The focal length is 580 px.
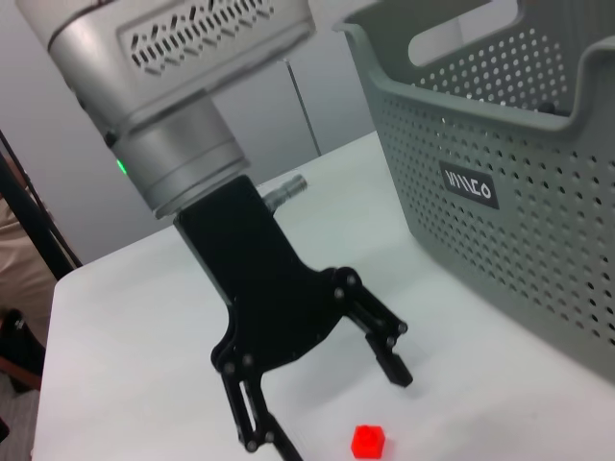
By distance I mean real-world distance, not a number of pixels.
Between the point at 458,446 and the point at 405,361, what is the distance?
0.255ft

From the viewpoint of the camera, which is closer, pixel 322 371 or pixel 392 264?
pixel 322 371

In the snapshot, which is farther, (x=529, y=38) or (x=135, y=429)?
(x=529, y=38)

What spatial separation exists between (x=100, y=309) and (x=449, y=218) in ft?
1.274

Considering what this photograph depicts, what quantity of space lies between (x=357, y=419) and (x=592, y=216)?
0.185 metres

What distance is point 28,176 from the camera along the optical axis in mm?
812

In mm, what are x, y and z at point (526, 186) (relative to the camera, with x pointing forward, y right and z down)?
(297, 108, -24)

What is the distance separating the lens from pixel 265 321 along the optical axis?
0.289m

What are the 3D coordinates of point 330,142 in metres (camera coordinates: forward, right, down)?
(0.881, 0.025, -0.138)

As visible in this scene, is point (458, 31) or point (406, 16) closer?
point (406, 16)

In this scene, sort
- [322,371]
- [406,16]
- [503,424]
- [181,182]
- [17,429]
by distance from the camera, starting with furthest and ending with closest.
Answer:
[17,429] > [406,16] > [322,371] > [503,424] > [181,182]

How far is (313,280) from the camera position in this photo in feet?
0.977

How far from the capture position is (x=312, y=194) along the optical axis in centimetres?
67.6

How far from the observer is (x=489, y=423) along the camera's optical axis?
1.069 ft

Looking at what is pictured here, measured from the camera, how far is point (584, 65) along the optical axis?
0.720 ft

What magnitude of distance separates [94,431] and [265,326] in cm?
22.8

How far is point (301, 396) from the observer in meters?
0.395

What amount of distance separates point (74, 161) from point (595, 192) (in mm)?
727

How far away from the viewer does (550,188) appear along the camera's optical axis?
0.279 meters

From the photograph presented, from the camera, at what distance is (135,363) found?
49.9 cm

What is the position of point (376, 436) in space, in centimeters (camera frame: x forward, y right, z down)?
(33.5, 3.6, 11.6)

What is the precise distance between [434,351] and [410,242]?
14.3 centimetres

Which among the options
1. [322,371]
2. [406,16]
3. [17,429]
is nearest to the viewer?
[322,371]
